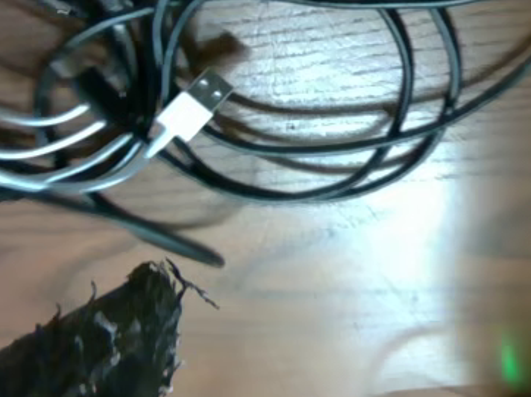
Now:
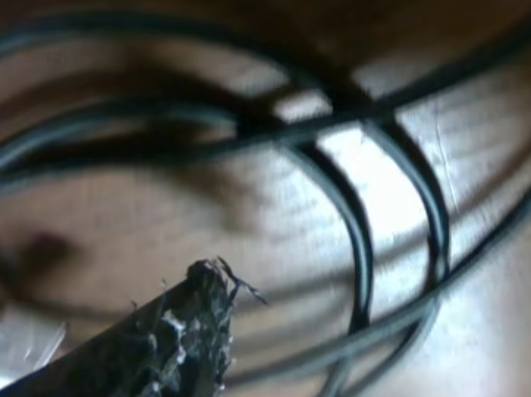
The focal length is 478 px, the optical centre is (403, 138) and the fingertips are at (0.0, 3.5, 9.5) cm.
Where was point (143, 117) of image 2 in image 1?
out of view
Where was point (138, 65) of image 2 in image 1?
out of view
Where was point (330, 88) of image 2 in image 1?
out of view
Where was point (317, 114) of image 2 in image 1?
out of view
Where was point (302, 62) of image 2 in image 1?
out of view
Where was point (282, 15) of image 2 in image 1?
out of view
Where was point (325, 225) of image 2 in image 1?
[388, 69]
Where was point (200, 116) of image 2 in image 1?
out of view
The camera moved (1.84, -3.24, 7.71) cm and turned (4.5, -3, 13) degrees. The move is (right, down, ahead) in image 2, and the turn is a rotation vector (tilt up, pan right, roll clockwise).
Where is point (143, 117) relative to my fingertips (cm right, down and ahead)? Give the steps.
Same point in image 1: out of view, so can't triangulate
Depth by eye ≈ 9.6 cm
Right of the camera = (x − centre x) × depth / focal length = (143 − 403) × 9.6 / 478 = -5.2 cm
Down from the camera = (y − centre y) × depth / focal length = (117 − 138) × 9.6 / 478 = -0.4 cm
Offset = (right, down, depth) − fingertips = (-5.2, -0.4, 9.6) − (0.0, 3.5, 9.5) = (-5.2, -3.9, 0.1) cm
Between the fingers? no
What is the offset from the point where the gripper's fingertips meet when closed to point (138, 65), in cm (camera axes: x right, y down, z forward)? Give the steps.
Same point in image 1: out of view, so can't triangulate
Depth by eye ≈ 9.1 cm
Right of the camera = (x − centre x) × depth / focal length = (138 − 403) × 9.1 / 478 = -5.0 cm
Down from the camera = (y − centre y) × depth / focal length = (65 − 138) × 9.1 / 478 = -1.4 cm
Offset = (right, down, depth) − fingertips = (-5.0, -1.4, 9.1) − (0.0, 3.5, 9.5) = (-5.0, -4.9, -0.4) cm
Between the fingers? no
